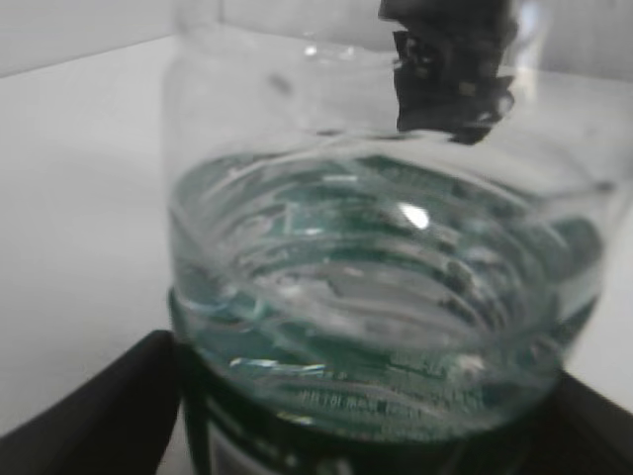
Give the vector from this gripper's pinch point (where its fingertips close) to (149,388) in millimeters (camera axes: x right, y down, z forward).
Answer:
(-37, -1, -19)

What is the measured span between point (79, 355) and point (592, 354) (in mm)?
177

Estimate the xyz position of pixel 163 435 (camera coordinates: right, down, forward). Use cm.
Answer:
(-3.4, 4.8, 10.9)

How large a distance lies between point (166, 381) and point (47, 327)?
66mm

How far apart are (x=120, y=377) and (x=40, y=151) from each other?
22.5 centimetres

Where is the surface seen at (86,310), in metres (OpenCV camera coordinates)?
(-0.075, 0.029, 0.161)

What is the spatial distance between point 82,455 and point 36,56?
0.444 m

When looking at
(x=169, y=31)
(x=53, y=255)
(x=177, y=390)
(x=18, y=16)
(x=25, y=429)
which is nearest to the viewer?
(x=25, y=429)

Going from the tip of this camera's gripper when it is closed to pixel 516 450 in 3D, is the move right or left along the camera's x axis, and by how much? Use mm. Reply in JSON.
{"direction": "right", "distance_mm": 37}

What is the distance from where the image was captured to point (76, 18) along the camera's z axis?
45.7 centimetres

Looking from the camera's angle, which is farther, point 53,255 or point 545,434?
point 53,255

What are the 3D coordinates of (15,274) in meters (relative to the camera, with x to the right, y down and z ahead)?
(-0.107, 0.019, 0.174)

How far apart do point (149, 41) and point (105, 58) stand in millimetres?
102

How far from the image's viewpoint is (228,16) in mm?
644

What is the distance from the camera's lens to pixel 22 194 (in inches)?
9.02

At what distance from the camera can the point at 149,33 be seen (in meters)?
0.554

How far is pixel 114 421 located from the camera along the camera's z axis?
86 mm

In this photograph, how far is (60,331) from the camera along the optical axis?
0.151 m

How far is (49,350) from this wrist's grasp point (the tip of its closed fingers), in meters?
0.085

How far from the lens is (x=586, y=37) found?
0.536m

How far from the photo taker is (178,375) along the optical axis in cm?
12.0

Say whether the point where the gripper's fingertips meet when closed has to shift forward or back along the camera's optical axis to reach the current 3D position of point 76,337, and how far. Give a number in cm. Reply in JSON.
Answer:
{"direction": "forward", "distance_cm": 2.9}

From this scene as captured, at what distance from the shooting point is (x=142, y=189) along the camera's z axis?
0.244 m

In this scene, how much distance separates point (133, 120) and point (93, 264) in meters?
0.177

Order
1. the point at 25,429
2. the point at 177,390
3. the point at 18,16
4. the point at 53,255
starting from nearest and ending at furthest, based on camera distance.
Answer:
the point at 25,429, the point at 177,390, the point at 53,255, the point at 18,16

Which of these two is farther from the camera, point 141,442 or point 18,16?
point 18,16

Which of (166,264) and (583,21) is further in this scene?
(583,21)
